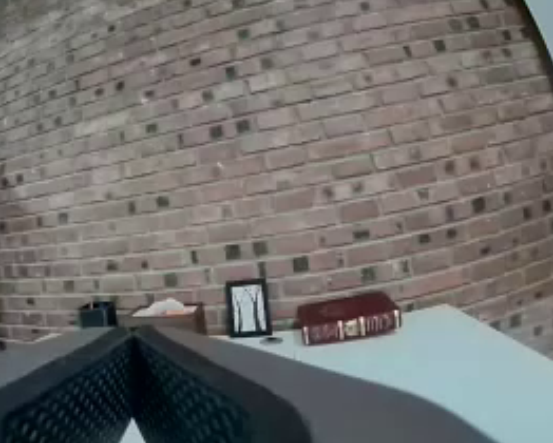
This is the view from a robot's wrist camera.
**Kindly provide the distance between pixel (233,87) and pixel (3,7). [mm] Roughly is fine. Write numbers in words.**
one thousand one hundred fifty-one millimetres

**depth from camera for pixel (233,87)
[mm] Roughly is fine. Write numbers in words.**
nine hundred five millimetres

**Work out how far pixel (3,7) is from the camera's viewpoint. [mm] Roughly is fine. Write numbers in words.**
eight hundred thirty-four millimetres

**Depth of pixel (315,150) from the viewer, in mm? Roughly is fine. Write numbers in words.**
nine hundred twenty-three millimetres

